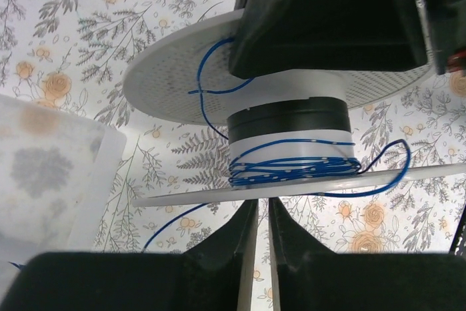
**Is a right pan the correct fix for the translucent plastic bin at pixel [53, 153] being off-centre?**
No.

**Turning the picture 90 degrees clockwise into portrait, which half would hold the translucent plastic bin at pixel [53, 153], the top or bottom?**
Top.

